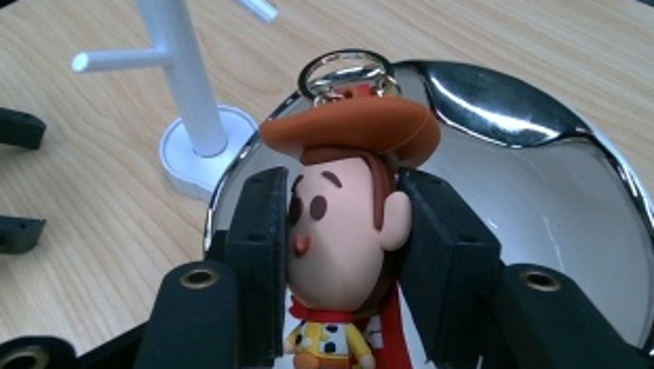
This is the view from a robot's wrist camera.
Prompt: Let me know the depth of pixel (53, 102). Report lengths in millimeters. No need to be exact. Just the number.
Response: 307

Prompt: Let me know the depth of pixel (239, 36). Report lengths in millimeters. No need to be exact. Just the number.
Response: 335

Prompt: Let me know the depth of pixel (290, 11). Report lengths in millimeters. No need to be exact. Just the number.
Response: 349

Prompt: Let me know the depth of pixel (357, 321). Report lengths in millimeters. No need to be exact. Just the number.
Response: 93

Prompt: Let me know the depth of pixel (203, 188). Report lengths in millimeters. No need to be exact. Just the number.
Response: 243

